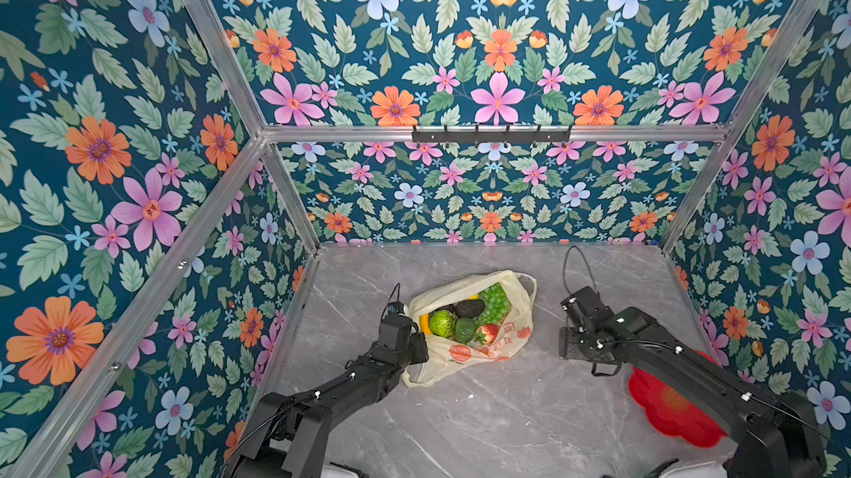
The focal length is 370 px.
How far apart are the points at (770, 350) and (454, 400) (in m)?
0.74
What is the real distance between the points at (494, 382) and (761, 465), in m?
0.58
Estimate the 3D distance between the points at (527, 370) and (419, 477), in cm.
35.9
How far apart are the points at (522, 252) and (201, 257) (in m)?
0.86
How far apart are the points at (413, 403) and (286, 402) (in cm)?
45.1
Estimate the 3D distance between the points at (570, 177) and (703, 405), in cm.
74.7
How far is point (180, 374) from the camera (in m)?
0.73
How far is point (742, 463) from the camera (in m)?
0.45
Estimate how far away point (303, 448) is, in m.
0.44
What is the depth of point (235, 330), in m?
0.89
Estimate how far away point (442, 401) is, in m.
0.90
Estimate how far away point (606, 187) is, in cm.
110.5
